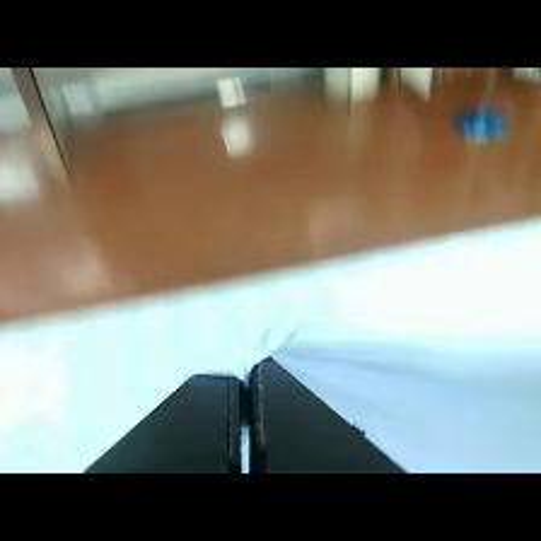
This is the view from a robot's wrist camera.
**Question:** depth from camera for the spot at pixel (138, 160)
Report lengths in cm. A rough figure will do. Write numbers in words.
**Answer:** one hundred twenty-four centimetres

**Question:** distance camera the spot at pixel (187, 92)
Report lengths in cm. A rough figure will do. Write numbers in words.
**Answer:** one hundred forty-three centimetres

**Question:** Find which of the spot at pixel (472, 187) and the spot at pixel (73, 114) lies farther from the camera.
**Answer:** the spot at pixel (73, 114)

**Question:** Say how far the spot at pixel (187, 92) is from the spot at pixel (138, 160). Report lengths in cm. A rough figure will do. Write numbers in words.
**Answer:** twenty-nine centimetres

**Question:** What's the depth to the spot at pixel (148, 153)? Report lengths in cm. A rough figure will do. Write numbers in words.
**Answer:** one hundred twenty-six centimetres

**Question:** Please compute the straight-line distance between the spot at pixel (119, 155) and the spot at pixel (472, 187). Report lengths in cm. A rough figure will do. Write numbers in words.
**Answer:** seventy-three centimetres

